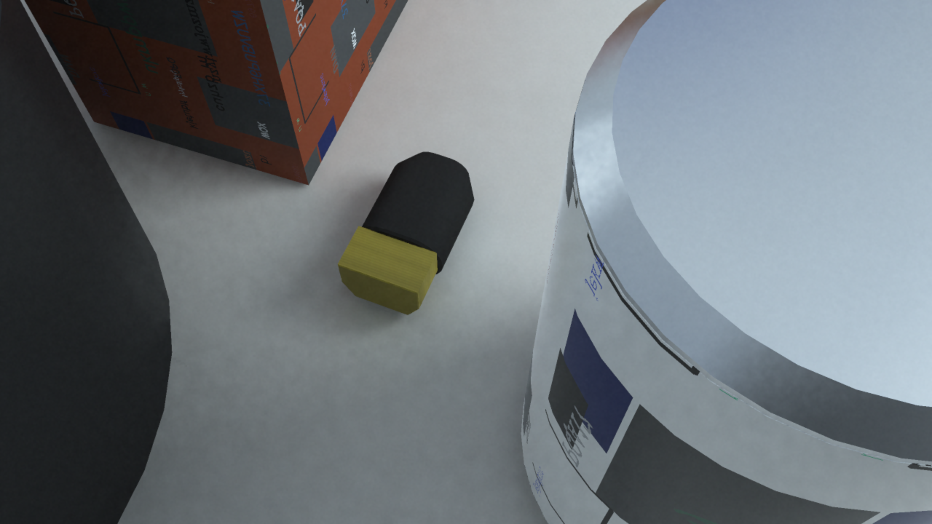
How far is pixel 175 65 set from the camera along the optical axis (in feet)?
0.663

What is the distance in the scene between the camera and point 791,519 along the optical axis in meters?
0.107

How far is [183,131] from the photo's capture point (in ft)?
0.743

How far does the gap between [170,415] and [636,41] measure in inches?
5.56

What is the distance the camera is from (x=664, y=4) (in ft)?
0.359

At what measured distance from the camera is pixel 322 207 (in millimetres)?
226

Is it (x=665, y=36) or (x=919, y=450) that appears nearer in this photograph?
(x=919, y=450)

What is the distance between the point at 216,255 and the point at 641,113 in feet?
0.477

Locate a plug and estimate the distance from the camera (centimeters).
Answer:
(408,232), 20.2 centimeters

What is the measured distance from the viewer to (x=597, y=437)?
4.92 inches

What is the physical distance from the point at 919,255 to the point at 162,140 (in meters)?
0.197

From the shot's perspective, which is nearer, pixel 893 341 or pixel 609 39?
pixel 893 341

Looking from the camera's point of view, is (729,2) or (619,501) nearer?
(729,2)

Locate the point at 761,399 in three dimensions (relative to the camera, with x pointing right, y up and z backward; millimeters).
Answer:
(30, -14, -86)

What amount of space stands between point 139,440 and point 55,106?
0.075 meters

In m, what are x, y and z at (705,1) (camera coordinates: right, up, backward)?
(0.031, 0.033, -0.110)

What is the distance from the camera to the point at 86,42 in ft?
0.678

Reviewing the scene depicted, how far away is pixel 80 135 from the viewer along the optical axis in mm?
162
